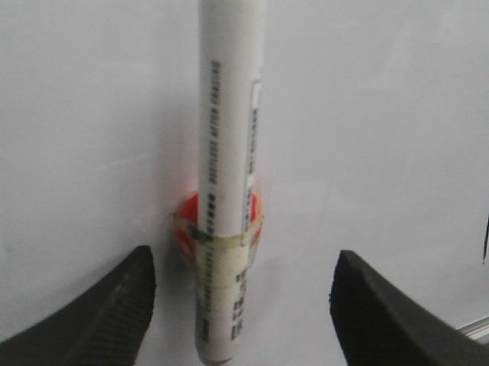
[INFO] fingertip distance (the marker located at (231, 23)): 73 millimeters
